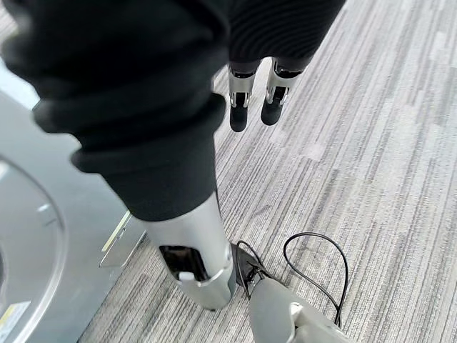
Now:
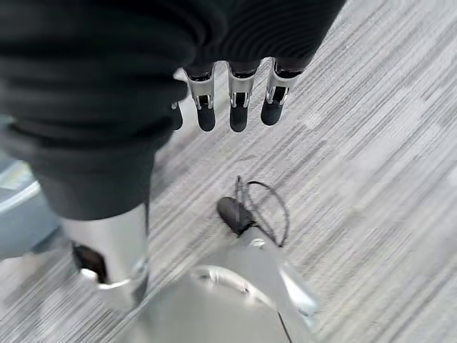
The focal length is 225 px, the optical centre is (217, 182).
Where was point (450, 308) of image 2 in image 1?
out of view
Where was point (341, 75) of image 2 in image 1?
[325, 102]
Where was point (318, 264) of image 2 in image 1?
[388, 312]
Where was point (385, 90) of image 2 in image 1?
[372, 106]
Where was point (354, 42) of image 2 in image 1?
[324, 70]
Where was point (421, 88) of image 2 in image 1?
[404, 96]
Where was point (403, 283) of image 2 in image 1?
out of view
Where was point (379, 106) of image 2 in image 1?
[373, 121]
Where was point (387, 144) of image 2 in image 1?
[398, 156]
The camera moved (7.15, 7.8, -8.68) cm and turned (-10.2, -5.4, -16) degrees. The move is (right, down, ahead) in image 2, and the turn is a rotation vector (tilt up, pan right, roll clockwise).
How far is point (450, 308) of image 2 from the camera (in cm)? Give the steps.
Match in image 1: out of view, so can't triangulate
Depth by eye ≈ 53.7 cm
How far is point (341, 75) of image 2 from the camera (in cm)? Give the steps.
Match in image 1: (325, 102)
Lens distortion: small
Without the rotation = (325, 102) rotated by (10.2, 5.4, 16) degrees = (388, 89)
Shift in x = 388 - 341 = 47 px
Pixels from centre = 388 - 217 = 171 px
Depth = (focal length × move right - pixels from centre × move ahead) / shift = (225 × 7.15 - 171 × (-8.68)) / 47 = (1608.75 - (-1484.28)) / 47 = 3093.03 / 47 = 65.8 cm
